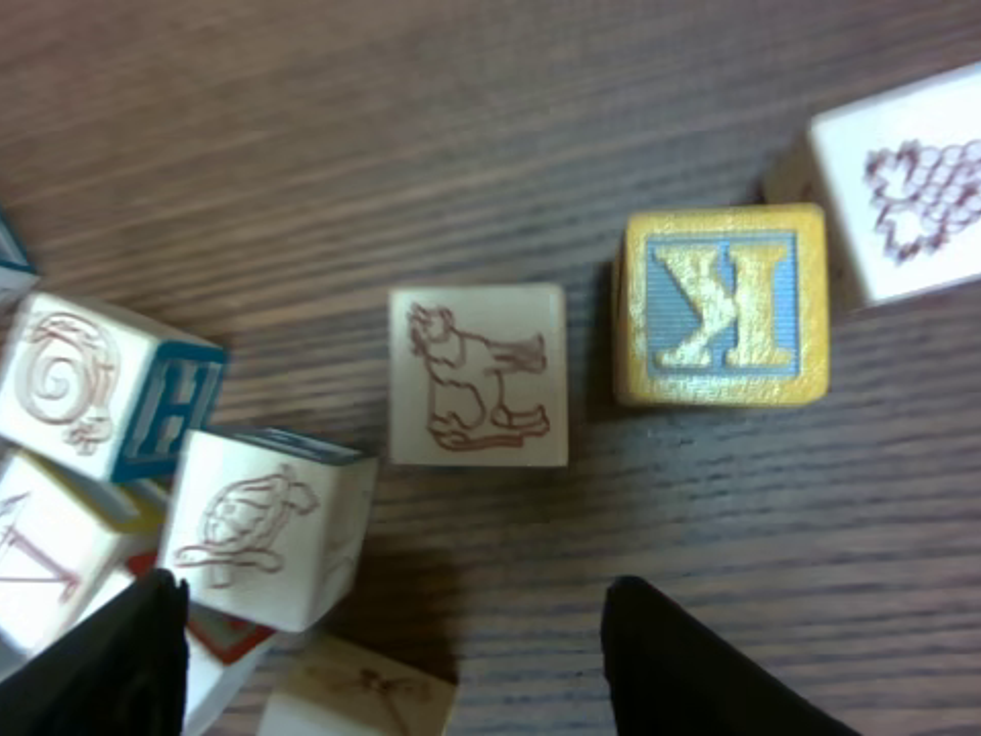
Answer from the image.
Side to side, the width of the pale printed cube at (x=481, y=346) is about 2.9 cm.
